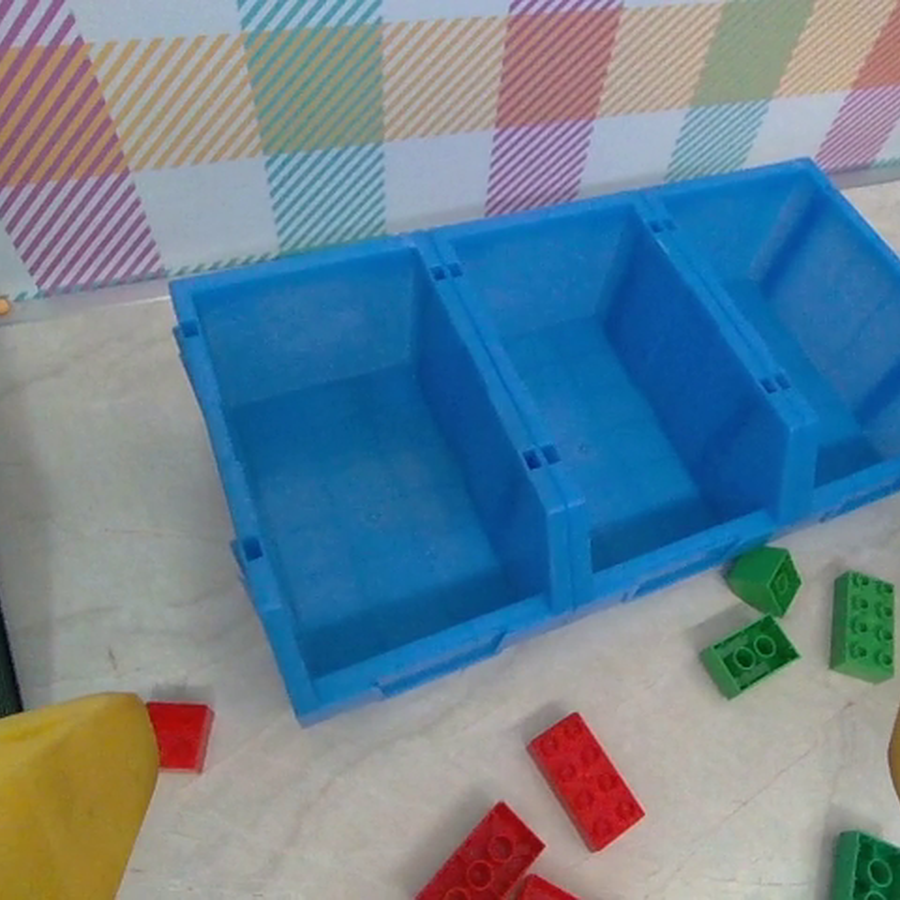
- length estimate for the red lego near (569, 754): 64 mm
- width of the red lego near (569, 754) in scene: 33 mm
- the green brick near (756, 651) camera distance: 439 mm
